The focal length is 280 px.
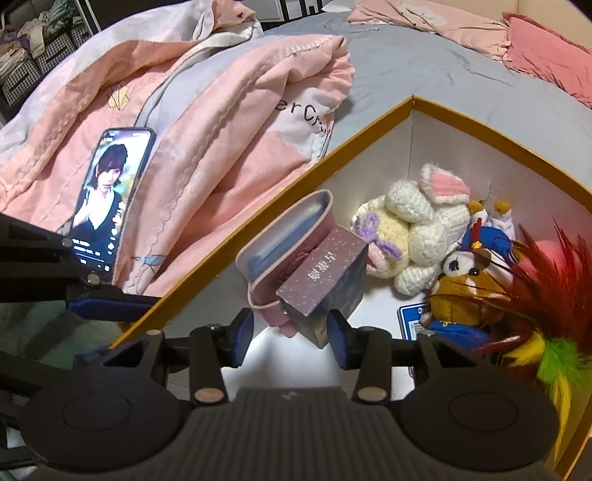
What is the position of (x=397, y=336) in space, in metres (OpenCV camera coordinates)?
(0.084, 0.070, 0.203)

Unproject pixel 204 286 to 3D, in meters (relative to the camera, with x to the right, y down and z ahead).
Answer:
(-0.049, 0.021, 0.148)

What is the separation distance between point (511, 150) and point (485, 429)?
0.20m

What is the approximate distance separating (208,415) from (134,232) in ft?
0.74

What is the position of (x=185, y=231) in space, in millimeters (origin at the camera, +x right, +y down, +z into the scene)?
(-103, -18, 250)

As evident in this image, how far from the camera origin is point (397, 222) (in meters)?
0.19

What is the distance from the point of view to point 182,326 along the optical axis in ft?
0.49

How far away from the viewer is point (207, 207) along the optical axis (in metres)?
0.27

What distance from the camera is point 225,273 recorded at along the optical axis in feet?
0.51

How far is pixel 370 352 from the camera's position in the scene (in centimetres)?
7.9

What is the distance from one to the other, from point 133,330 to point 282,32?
42.49 inches

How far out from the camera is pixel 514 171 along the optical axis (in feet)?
0.51

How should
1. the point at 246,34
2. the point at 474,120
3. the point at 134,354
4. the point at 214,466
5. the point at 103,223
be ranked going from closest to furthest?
1. the point at 214,466
2. the point at 134,354
3. the point at 474,120
4. the point at 103,223
5. the point at 246,34

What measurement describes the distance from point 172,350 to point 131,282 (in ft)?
0.58

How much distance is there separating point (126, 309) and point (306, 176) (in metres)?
0.12

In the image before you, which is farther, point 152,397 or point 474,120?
point 474,120

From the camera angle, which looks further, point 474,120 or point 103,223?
point 103,223

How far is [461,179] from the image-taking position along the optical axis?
20.6 centimetres

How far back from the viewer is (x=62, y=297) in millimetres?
97

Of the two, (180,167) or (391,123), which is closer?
(391,123)

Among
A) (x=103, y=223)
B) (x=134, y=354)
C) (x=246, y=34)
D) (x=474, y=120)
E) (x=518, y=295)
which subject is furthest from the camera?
(x=246, y=34)

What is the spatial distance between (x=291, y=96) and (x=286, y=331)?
256mm

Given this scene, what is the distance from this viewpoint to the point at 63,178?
0.769 ft
